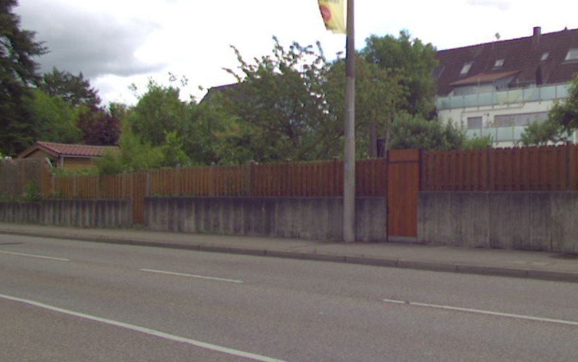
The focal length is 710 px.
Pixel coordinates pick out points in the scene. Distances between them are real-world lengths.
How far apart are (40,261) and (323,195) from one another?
7074 millimetres

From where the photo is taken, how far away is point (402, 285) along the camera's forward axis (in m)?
10.6

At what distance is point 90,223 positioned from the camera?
2789 centimetres

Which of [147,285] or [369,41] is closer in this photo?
[147,285]

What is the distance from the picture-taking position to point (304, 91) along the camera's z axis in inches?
949

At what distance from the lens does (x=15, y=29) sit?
40.4m

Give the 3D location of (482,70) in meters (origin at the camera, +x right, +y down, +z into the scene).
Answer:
(15.24, -8.44, 54.66)

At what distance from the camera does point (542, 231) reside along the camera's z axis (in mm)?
13983

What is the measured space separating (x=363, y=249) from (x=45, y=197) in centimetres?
1989

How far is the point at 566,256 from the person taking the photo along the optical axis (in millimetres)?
13314

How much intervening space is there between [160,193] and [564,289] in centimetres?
1716

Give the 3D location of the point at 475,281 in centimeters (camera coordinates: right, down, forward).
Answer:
(291, 153, 1083)

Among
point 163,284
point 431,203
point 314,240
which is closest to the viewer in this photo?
point 163,284

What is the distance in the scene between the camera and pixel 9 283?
12.2 m

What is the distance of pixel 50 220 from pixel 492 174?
2093cm

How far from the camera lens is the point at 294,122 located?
27.8m

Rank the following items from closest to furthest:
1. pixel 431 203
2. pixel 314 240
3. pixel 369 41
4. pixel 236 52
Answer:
pixel 431 203 < pixel 314 240 < pixel 236 52 < pixel 369 41

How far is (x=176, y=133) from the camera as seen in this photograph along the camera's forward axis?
3587cm

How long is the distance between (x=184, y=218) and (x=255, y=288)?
42.2 ft

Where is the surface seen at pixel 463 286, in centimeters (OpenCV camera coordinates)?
(260, 152, 1030)

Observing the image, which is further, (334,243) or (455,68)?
(455,68)

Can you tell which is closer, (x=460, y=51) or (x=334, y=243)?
(x=334, y=243)

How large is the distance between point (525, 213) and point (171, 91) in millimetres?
24826
